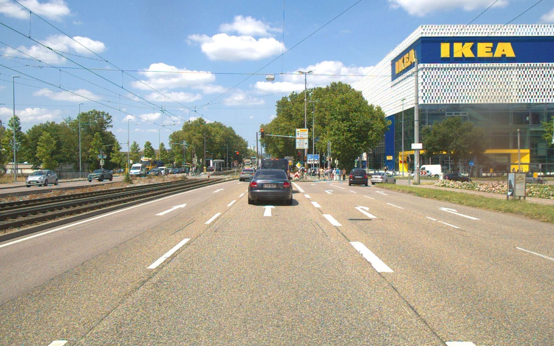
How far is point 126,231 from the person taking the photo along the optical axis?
11604 mm

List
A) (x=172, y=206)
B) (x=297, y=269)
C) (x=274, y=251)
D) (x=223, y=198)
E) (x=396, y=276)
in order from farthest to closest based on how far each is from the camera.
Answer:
(x=223, y=198) → (x=172, y=206) → (x=274, y=251) → (x=297, y=269) → (x=396, y=276)

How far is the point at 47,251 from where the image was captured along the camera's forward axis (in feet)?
29.5

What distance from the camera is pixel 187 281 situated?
6.63 metres

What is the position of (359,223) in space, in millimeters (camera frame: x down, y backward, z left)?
(1349, -13619, -2310)

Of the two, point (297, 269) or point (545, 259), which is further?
point (545, 259)

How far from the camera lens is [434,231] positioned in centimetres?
1206

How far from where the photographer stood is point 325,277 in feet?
22.3

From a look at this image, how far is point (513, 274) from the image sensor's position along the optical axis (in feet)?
23.5

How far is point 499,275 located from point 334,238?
408 centimetres

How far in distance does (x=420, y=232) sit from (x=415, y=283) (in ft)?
18.3

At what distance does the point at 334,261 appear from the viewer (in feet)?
26.3

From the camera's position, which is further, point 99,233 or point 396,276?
point 99,233

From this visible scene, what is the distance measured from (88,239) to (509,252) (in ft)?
27.7

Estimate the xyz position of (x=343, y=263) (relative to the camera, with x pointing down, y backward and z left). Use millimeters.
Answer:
(1397, -7906, -1082)

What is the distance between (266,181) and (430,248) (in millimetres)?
10701

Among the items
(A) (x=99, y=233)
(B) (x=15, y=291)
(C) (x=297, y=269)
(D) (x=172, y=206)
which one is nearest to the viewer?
(B) (x=15, y=291)

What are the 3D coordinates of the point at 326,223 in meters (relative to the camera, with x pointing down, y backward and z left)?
(1.33, -13.53, -1.38)

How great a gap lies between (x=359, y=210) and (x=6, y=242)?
11419 millimetres

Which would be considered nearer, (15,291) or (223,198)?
(15,291)

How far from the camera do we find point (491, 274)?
23.2ft

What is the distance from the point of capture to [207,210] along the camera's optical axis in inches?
674

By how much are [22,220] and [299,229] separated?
9.36 m
